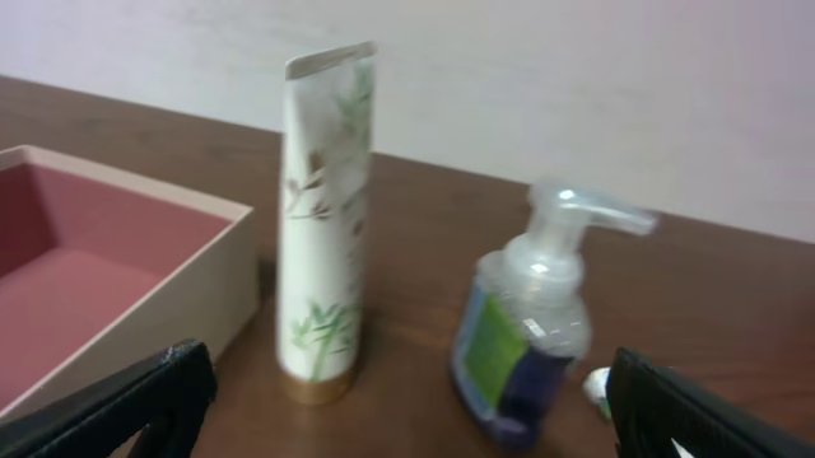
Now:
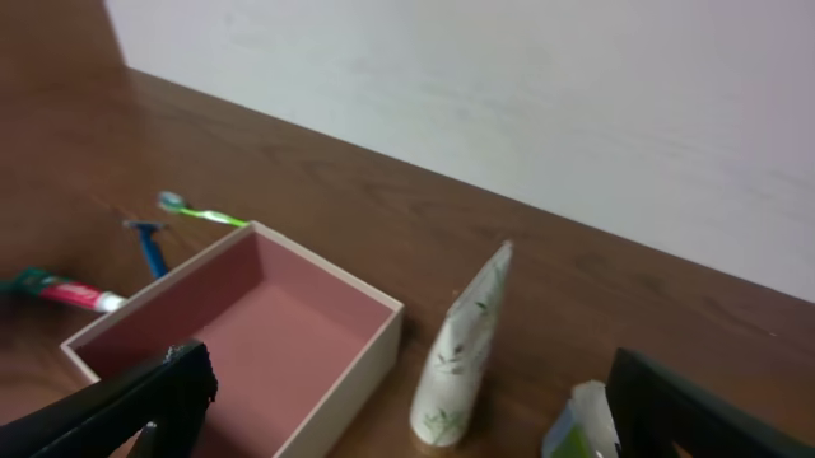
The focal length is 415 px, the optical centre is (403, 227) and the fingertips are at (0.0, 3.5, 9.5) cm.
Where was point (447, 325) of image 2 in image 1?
[287, 103]
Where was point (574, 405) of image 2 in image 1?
[481, 276]
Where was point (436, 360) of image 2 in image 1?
[286, 196]
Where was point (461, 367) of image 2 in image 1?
[325, 202]
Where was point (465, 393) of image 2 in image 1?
[341, 268]
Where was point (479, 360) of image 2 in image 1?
[352, 214]
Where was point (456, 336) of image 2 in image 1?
[307, 131]
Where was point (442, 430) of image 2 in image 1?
[321, 347]
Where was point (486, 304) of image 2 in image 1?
[349, 107]
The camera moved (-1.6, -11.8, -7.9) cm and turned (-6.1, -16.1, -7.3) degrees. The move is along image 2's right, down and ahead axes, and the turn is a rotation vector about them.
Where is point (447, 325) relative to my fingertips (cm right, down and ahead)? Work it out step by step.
Match in image 1: (287, 103)
Lens distortion: small
Without the rotation = (287, 103) rotated by (6.1, 16.1, 7.3) degrees = (424, 51)
Parallax in y = 51 - 325 = -274 px
Pixels from centre = 51 - 227 = -176 px
Depth = (focal length × move down - pixels from centre × move ahead) / parallax = (415 × (-11.8) - (-176) × (-7.9)) / (-274) = (-4897 - 1390.4) / (-274) = -6287.4 / (-274) = 22.9 cm
Right of the camera = (x - centre x) × depth / focal length = (447 - 403) × 22.9 / 415 = 2.4 cm
Down from the camera = (y - centre y) × depth / focal length = (325 - 227) × 22.9 / 415 = 5.4 cm
From the fingertips = (right, down, depth) - fingertips = (2.4, 5.4, 22.9) - (0.0, 3.5, 9.5) = (2.4, 1.9, 13.4) cm
Is that point where the fingertips would close? no
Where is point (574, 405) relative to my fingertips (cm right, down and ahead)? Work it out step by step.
Match in image 1: (481, 276)
Lens distortion: small
Without the rotation = (481, 276) rotated by (6.1, 16.1, 7.3) degrees = (606, 252)
Parallax in y = 252 - 405 = -153 px
Pixels from centre = 252 - 227 = 25 px
Depth = (focal length × move down - pixels from centre × move ahead) / parallax = (415 × (-11.8) - 25 × (-7.9)) / (-153) = (-4897 - (-197.5)) / (-153) = -4699.5 / (-153) = 30.7 cm
Right of the camera ≈ 12.8 cm
Down from the camera ≈ 13.3 cm
From the fingertips = (right, down, depth) - fingertips = (12.8, 13.3, 30.7) - (0.0, 3.5, 9.5) = (12.8, 9.8, 21.2) cm
Is that point where the fingertips would close? no
